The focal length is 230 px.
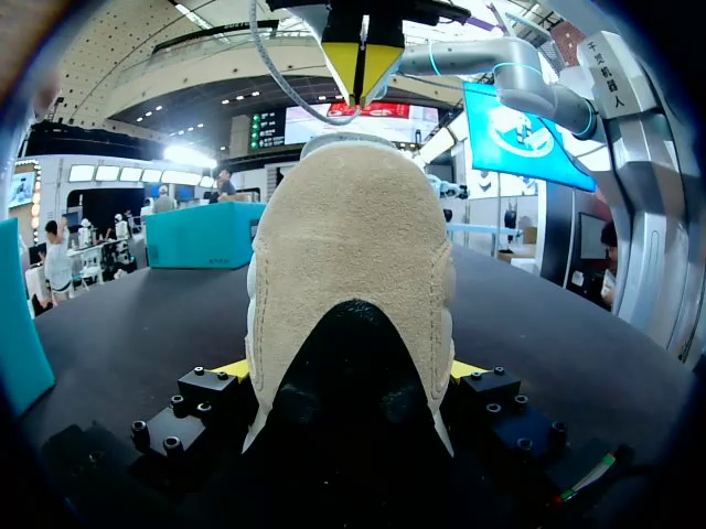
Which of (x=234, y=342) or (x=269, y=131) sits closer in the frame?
(x=234, y=342)

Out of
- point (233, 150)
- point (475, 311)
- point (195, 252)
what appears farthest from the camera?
point (233, 150)

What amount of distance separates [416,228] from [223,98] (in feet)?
21.499

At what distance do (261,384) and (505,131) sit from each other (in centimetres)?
169.2

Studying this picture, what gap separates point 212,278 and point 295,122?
6489 millimetres

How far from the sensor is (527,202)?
2.560 metres

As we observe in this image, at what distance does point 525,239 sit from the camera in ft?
7.597

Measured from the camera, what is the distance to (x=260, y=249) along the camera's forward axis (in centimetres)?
6.5

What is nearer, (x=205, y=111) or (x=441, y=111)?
(x=205, y=111)

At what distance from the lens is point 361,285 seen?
0.205 feet

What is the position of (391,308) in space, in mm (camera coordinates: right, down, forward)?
(11, 10, 62)

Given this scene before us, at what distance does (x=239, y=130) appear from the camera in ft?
17.757

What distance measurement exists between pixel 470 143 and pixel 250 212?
135.6 cm

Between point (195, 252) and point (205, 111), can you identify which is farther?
point (205, 111)

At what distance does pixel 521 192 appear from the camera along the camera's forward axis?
2670 millimetres

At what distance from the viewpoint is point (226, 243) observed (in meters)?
0.430

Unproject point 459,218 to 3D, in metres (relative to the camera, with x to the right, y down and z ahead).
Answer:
(2.459, -1.164, 4.800)

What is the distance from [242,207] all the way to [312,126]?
616.5 cm

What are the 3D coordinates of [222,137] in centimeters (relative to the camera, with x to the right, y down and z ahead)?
(-376.3, -389.5, 526.2)

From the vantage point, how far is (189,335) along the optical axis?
0.596ft

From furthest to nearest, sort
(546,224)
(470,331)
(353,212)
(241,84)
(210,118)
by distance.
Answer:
(210,118)
(241,84)
(546,224)
(470,331)
(353,212)

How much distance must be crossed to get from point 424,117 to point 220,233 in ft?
21.640

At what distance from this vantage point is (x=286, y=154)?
6.019 m
